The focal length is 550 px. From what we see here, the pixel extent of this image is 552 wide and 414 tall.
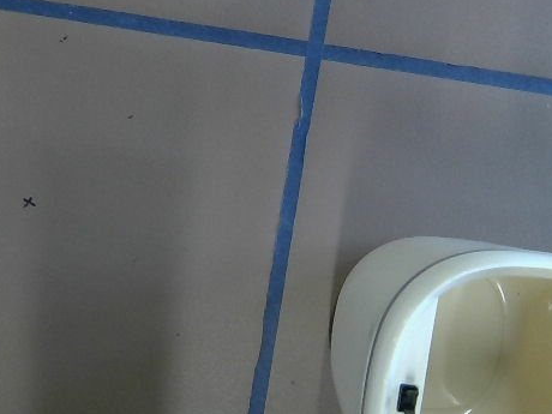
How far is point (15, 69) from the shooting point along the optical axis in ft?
1.135

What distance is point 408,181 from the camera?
36.5cm

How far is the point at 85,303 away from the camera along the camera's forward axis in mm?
355

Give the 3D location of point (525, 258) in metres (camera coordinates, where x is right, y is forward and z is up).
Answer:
(0.101, 0.233, -0.021)

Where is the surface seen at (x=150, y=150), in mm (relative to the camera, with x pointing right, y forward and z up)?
(-81, 353, 36)

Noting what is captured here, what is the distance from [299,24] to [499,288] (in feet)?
0.695

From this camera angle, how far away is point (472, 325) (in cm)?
36.5

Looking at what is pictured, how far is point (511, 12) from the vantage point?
0.365m

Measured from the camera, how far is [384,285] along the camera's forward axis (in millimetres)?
266

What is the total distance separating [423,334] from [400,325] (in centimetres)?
1.3

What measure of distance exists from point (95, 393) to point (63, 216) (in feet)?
0.386

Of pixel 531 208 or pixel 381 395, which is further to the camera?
pixel 531 208

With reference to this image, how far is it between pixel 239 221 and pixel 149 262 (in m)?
0.064

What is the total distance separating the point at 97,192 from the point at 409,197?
0.202 m

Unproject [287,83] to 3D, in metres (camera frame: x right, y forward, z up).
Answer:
(0.007, 0.357, 0.079)

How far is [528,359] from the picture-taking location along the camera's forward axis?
35.6 cm

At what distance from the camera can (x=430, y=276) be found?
0.764 feet

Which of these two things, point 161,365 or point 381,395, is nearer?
point 381,395

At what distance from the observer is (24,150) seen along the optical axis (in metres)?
0.348

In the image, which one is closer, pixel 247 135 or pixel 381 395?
pixel 381 395

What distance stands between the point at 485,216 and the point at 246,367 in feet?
0.604
